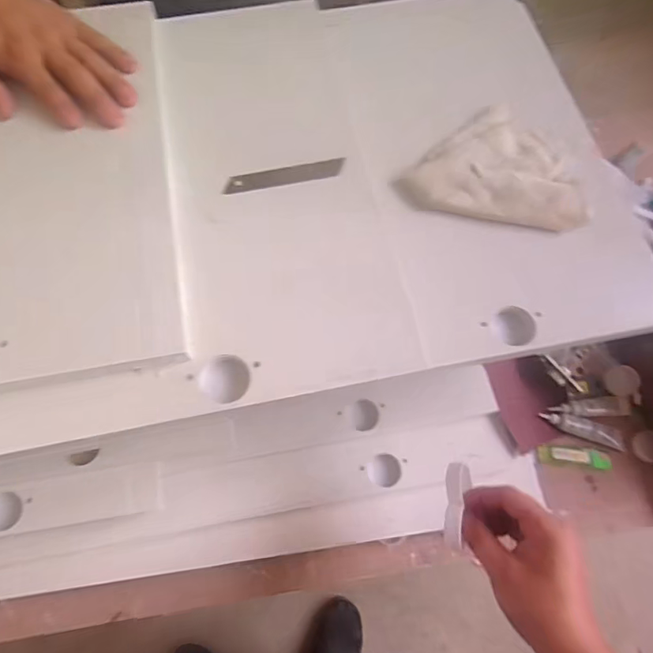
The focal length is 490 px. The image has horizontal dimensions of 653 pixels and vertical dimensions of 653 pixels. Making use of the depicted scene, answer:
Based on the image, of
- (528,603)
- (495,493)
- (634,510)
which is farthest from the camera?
(634,510)

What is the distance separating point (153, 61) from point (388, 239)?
0.267 meters

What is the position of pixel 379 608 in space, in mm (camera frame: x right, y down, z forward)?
(136, 731, 1260)

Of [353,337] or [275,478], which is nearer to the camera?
[353,337]

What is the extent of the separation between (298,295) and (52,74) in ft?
0.895

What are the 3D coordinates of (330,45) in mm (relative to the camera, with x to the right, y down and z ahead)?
(3, -283, 507)

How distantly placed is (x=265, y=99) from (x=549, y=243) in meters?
0.316

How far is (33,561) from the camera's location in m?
0.485

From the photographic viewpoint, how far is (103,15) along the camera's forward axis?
1.435 feet

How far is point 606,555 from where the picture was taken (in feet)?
4.094

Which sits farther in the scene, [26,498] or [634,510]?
[634,510]

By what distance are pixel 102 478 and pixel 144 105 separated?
1.143ft

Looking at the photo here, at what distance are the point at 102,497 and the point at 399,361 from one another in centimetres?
33.2

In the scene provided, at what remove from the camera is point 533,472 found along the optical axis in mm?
552

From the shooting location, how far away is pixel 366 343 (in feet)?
1.213

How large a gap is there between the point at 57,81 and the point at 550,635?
1.868 feet

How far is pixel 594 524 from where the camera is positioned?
575 mm

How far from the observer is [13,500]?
1.510 feet

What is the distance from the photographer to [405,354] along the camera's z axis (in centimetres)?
36.2

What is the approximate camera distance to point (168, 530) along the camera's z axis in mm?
484

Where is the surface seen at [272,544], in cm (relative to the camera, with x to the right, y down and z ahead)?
(-5.7, 22.7, 50.3)

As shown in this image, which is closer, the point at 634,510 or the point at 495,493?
the point at 495,493

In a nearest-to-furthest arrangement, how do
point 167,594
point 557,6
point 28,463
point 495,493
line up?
point 495,493
point 28,463
point 167,594
point 557,6
